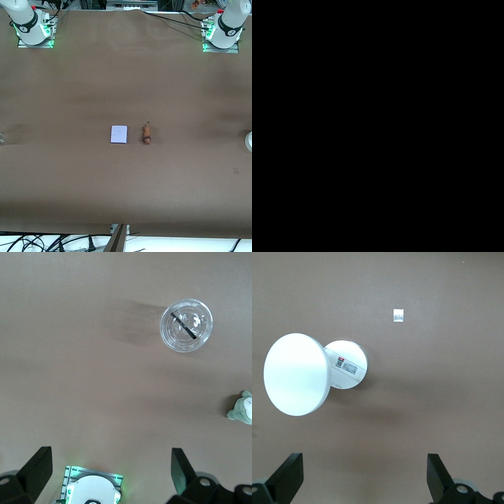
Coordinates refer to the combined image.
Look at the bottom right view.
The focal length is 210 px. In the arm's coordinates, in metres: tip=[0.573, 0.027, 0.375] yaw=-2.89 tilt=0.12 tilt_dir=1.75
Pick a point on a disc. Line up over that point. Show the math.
Disc: pixel (311, 373)
Going straight down, the gripper lands at: (376, 371)
Error right in the image: about -0.080 m
Error up in the image: about 0.044 m
Image right, in the arm's axes = (cos(yaw), sin(yaw)) = (cos(-2.89), sin(-2.89)) = (-0.969, -0.249)
Image up, in the arm's axes = (-sin(yaw), cos(yaw)) = (0.249, -0.969)
Move = error right * image right + error up * image up = -0.080 * (-0.969, -0.249) + 0.044 * (0.249, -0.969) = (0.088, -0.023) m
New position = tip + move = (0.573, 0.027) + (0.088, -0.023) = (0.661, 0.004) m
Distance to move = sqrt(0.088^2 + (-0.023)^2) = 0.091 m
Lined up already (within 0.02 m)? 0.091 >= 0.02, so no
